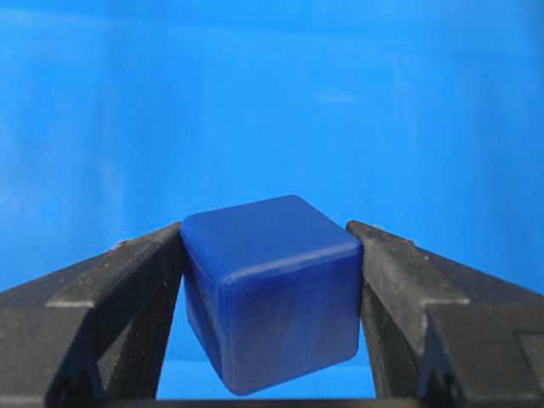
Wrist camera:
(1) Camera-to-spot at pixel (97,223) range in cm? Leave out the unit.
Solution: 40.2
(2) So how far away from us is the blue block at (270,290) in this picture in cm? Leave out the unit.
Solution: 13.0
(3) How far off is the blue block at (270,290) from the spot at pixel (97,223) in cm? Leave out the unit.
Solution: 30.0
